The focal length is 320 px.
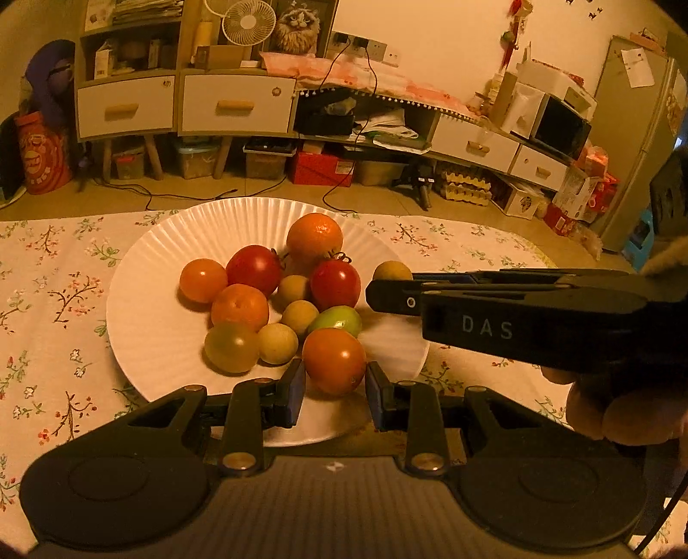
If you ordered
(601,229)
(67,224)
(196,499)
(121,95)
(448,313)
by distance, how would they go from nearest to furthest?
(196,499) → (448,313) → (67,224) → (121,95) → (601,229)

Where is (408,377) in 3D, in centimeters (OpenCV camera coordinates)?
(4.0, 4.5, 16.6)

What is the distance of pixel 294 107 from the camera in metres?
0.91

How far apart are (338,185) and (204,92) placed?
1.884 ft

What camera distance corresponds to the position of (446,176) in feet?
4.05

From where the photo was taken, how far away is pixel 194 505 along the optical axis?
0.145 feet

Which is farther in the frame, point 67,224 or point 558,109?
point 558,109

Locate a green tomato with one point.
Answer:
(337, 320)

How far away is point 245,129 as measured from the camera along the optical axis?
3.042 ft

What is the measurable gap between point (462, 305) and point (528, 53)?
71.30 inches

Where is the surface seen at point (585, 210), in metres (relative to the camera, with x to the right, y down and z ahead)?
(1.465, -0.491, 1.392)

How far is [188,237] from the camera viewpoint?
22.6cm

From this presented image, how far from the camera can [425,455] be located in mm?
62

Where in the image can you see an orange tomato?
[333, 360]

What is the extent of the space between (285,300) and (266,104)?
919 mm

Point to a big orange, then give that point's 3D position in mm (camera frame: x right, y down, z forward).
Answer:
(314, 236), at (-14, -41, 222)

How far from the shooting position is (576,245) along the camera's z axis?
144.9 centimetres

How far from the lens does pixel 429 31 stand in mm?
974

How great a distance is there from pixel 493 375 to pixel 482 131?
1231 millimetres

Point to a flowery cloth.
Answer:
[56, 300]

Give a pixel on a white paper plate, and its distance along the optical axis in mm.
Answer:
[146,310], 173 mm

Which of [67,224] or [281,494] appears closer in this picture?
[281,494]
